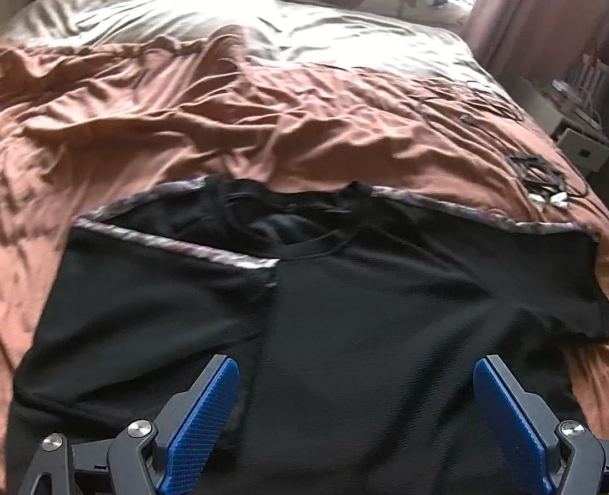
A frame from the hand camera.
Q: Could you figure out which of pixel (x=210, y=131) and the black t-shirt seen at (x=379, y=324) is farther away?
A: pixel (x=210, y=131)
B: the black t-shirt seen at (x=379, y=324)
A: A
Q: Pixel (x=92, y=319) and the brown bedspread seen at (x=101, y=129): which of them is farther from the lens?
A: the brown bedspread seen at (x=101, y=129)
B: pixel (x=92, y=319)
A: A
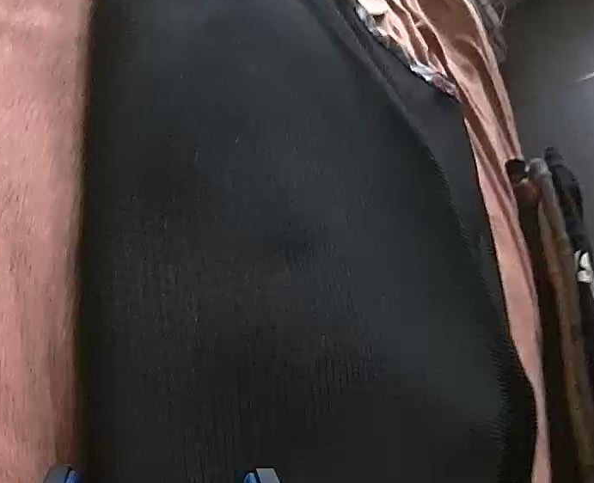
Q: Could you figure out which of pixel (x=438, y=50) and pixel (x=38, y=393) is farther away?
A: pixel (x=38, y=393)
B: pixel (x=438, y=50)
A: B
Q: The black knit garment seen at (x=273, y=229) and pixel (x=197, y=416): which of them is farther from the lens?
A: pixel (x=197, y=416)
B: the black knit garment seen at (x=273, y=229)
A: B
